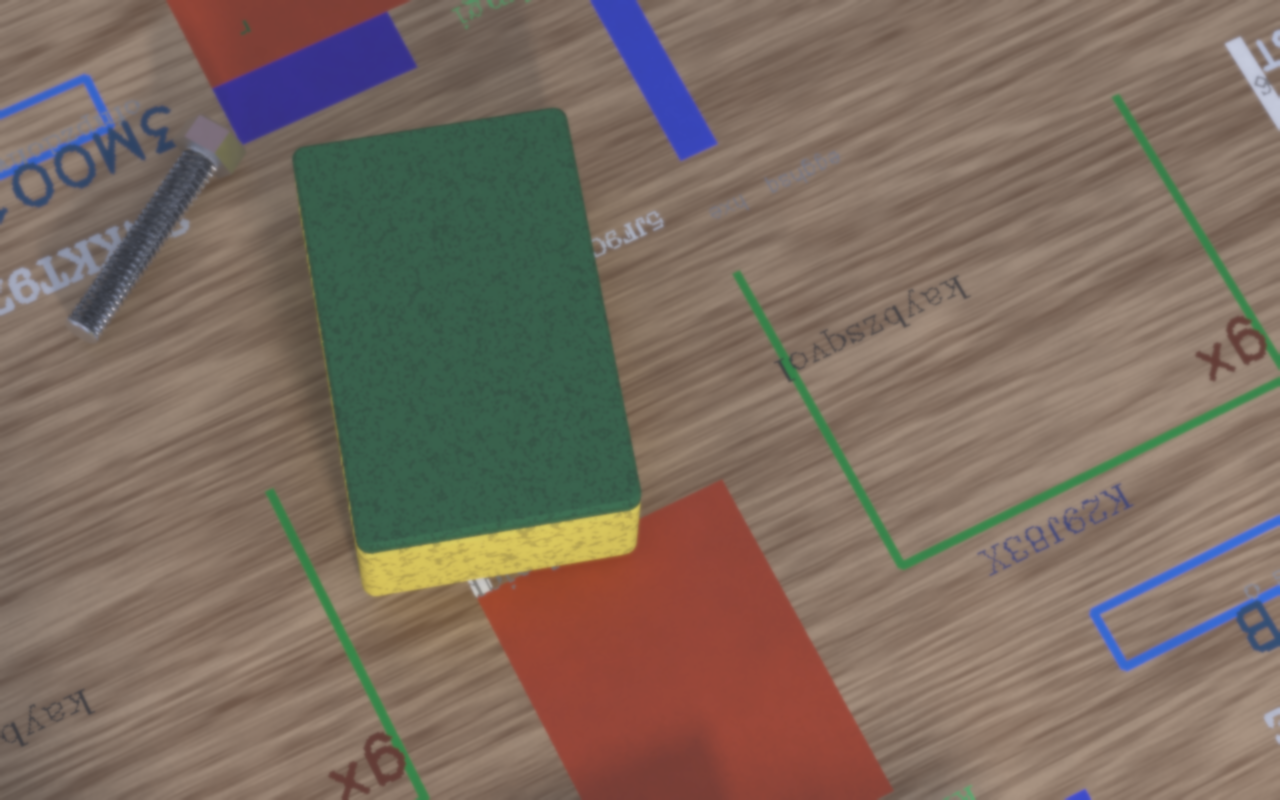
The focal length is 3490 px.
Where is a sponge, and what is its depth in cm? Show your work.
Position in the image: (467, 351)
Endpoints: (432, 126), (507, 573)
Apparent size = sqrt((507 - 432)^2 + (573 - 126)^2) = 453 px
Real size: about 11.2 cm
Depth = focal length * real size / apparent size = 3490 * 11.2 / 453 = 86.3 cm
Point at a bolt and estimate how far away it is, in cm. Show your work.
Position in the image: (157, 221)
Endpoints: (77, 335), (223, 126)
Apparent size = sqrt((223 - 77)^2 + (335 - 126)^2) = 255 px
Real size: about 6.6 cm
Depth = focal length * real size / apparent size = 3490 * 6.6 / 255 = 90.3 cm
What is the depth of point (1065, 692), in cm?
86.0
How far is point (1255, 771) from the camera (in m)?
0.85
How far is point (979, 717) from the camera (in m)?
0.86
